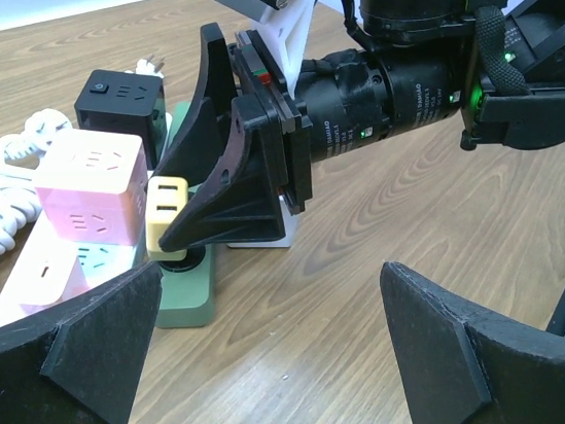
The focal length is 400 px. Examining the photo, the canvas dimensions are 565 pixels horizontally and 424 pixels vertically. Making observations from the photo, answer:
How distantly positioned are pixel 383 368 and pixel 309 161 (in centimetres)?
17.7

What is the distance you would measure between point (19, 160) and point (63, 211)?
0.120m

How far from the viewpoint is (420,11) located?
0.655ft

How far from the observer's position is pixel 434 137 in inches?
20.47

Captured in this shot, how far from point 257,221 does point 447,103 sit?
0.441 ft

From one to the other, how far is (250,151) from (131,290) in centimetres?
9.9

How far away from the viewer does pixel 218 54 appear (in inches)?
8.98

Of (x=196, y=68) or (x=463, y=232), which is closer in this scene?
(x=463, y=232)

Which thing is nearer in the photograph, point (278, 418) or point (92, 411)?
point (92, 411)

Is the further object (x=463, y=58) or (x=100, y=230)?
(x=100, y=230)

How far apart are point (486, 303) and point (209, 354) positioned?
24.7 centimetres

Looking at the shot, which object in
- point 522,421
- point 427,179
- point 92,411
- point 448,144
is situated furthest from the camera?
point 448,144

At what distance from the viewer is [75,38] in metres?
0.543

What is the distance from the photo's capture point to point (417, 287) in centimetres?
11.3

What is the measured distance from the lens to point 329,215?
39.9 centimetres

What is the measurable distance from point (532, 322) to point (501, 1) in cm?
27.5

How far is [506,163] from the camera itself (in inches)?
19.93

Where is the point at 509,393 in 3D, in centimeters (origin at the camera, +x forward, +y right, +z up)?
(6.5, 3.8, -3.0)

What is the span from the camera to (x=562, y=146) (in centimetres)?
55.5

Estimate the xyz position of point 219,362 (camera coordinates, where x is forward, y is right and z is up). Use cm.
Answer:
(28.5, -4.5, -10.8)

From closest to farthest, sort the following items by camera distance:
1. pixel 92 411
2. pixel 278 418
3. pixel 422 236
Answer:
pixel 92 411, pixel 278 418, pixel 422 236

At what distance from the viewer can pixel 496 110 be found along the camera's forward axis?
0.696 ft

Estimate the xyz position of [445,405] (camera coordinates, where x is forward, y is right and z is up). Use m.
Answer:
(0.091, 0.038, -0.045)
